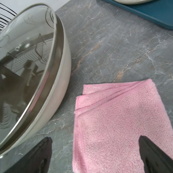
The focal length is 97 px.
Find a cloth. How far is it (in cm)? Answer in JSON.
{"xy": [117, 120], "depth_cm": 16.2}
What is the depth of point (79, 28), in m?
0.30
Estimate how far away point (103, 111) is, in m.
0.17
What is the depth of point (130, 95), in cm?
16.6
